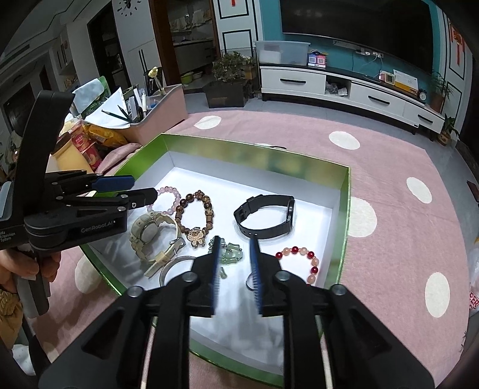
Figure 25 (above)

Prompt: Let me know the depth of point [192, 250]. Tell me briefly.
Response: Somewhere near 20.8 cm.

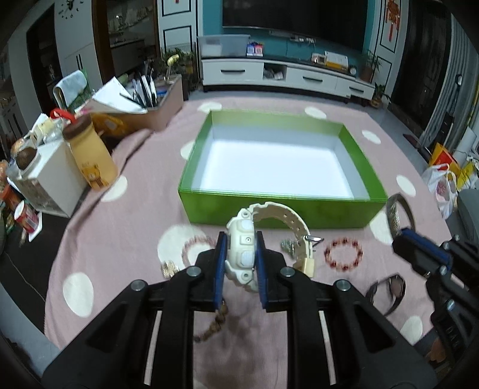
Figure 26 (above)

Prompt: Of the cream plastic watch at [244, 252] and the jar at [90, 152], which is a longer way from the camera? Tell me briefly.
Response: I think the jar.

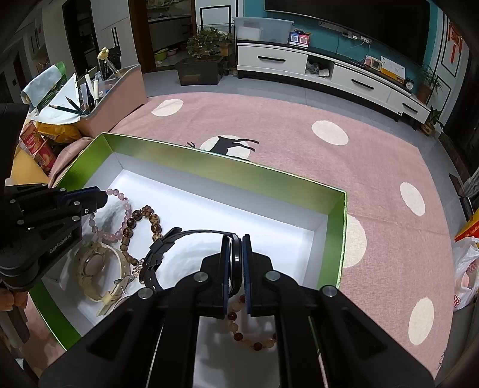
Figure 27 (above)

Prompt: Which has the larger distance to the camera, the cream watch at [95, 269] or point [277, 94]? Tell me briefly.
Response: Point [277, 94] is more distant.

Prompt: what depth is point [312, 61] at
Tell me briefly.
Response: That's 121.7 cm.

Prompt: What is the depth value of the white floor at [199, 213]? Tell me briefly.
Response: Somewhere near 19.7 cm.

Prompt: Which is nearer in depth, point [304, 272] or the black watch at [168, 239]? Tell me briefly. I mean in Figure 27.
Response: The black watch at [168, 239], it seems.

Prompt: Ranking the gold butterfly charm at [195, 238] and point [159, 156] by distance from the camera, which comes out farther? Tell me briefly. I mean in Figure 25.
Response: Looks like point [159, 156].

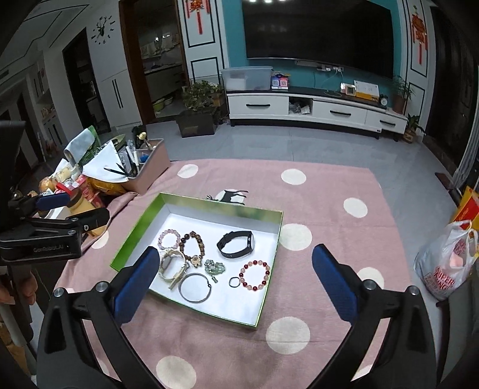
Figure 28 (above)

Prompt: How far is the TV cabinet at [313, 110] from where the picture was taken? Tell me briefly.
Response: Close to 156.3 cm.

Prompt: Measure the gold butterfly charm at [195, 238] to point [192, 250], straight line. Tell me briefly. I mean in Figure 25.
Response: About 1.7 cm.

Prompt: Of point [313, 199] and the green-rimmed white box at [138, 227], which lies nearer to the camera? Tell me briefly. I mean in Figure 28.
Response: Should be the green-rimmed white box at [138, 227].

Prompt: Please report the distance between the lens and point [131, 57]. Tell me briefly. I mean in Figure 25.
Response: Somewhere near 190.6 cm.

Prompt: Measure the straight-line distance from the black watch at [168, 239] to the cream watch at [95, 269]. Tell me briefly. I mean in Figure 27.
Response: Somewhere around 11.6 cm.

